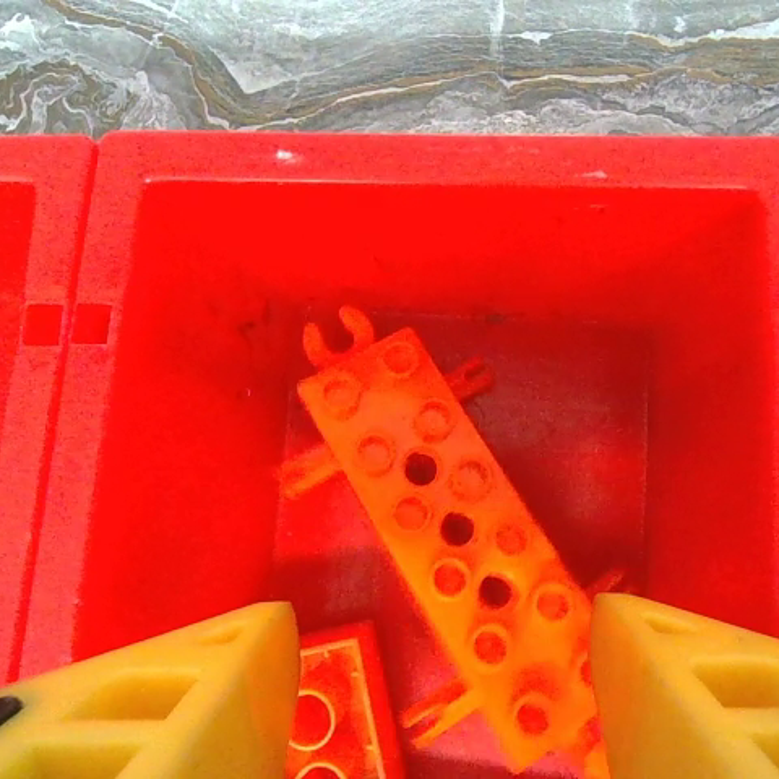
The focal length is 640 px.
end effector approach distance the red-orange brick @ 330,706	28 mm
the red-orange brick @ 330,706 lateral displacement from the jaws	Left by 25 mm
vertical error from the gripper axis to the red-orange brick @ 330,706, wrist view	Down by 53 mm
